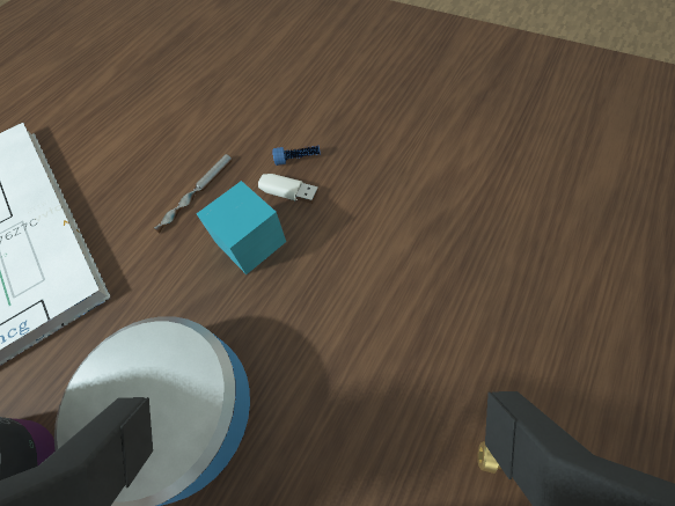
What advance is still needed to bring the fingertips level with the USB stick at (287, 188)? 154 millimeters
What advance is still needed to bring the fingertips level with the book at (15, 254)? 140 millimeters
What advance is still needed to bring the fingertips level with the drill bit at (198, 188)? 168 millimeters
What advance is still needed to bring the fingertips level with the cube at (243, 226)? 109 millimeters
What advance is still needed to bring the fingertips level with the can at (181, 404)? 53 millimeters
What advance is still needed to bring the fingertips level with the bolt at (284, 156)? 172 millimeters
